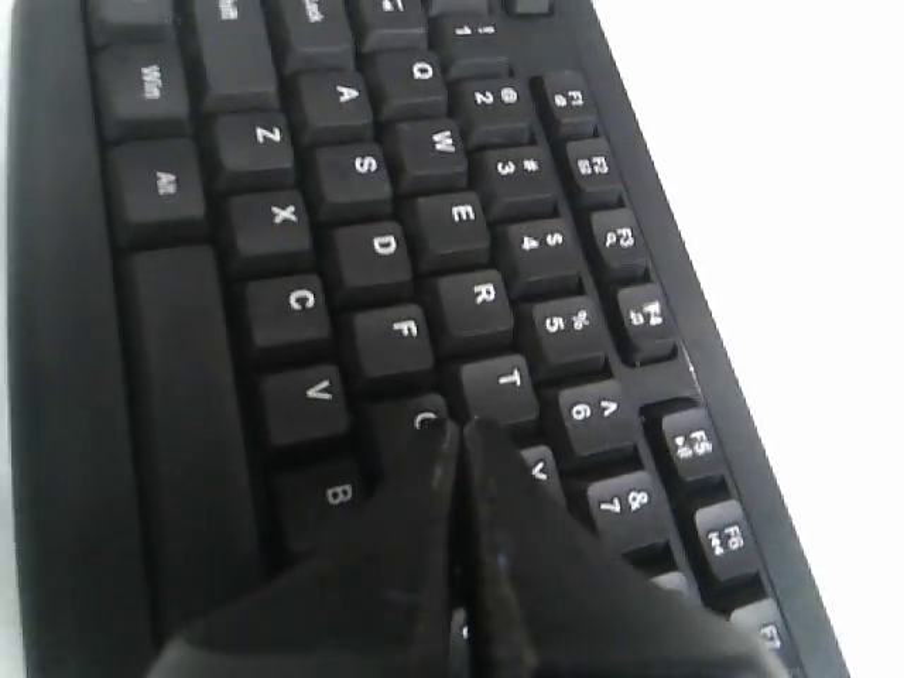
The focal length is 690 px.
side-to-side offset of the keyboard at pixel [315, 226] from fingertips Close to 2.9 cm to the left.
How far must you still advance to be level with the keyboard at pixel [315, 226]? It's 4.1 cm.
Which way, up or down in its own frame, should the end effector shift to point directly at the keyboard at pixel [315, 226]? Go up.
